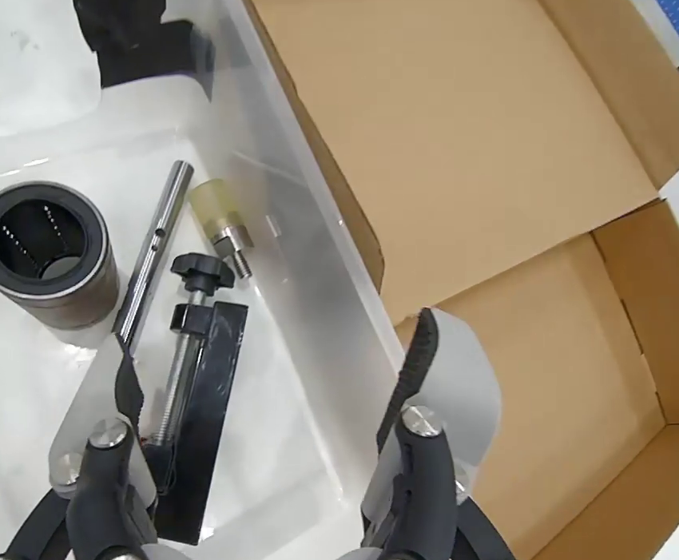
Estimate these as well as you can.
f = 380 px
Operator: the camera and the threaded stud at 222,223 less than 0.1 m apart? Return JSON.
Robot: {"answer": false}
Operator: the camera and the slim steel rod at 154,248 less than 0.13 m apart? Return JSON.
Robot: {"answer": false}
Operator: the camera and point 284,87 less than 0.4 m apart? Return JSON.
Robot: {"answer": true}
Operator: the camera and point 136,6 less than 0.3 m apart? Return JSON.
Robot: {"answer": true}
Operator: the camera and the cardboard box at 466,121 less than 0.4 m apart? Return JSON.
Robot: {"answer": true}
